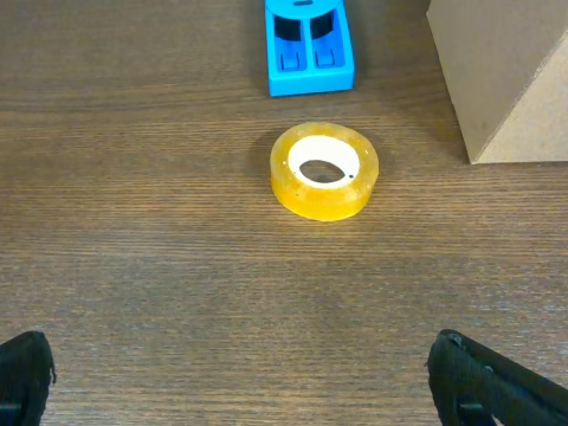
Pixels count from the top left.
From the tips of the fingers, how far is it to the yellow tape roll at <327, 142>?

14.5 centimetres

